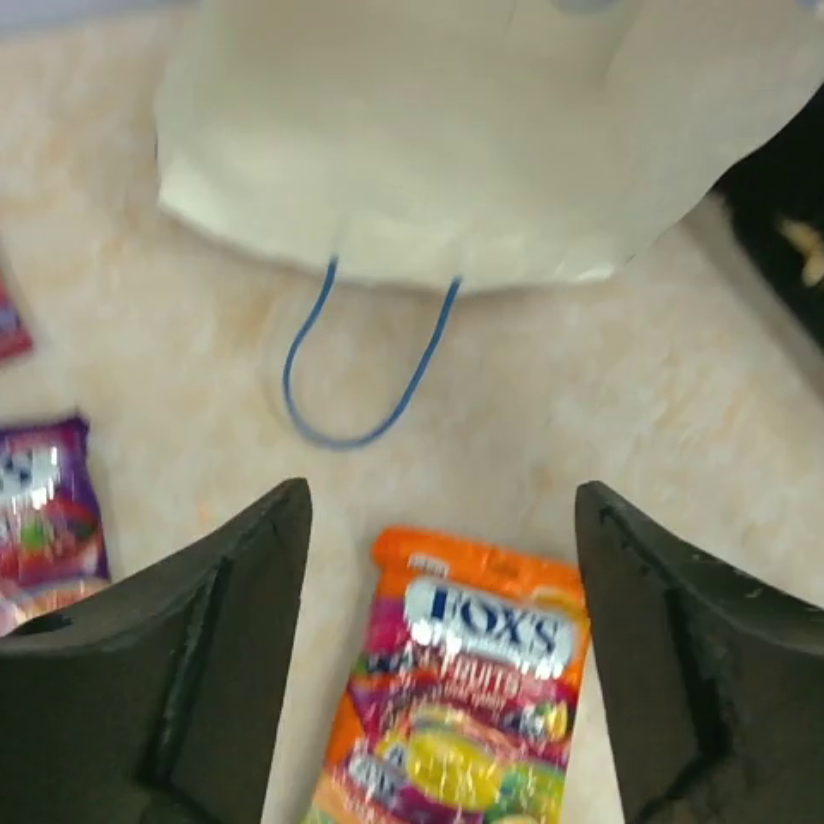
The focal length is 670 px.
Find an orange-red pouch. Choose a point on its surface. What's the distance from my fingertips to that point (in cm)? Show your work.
Where the fingertips would meet: at (443, 499), depth ≈ 14.9 cm
Orange-red pouch: at (457, 689), depth ≈ 33.9 cm
Forward = object depth − fingertip depth = 33.9 − 14.9 = 19.0 cm
Right of the fingertips ≈ 0.8 cm
Down from the fingertips ≈ 12.1 cm
Distance = √(forward² + right² + down²) = √(19.0² + 0.8² + 12.1²) = 22.5 cm
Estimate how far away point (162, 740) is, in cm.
7.3
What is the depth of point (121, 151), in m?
0.429
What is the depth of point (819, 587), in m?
0.438
